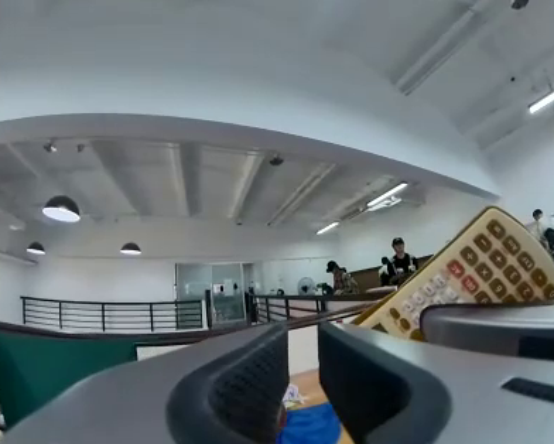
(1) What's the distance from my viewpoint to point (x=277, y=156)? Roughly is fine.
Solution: The depth is 3.0m.
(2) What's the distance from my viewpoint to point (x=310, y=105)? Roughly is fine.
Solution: The depth is 1.6m.
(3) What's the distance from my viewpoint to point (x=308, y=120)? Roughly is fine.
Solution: The depth is 1.5m.
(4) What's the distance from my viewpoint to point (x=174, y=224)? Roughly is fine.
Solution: The depth is 5.7m.
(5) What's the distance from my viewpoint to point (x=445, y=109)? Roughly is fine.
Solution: The depth is 2.5m.
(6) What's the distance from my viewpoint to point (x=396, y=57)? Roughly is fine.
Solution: The depth is 2.0m.
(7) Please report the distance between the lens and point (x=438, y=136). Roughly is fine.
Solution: It's 2.3m away.
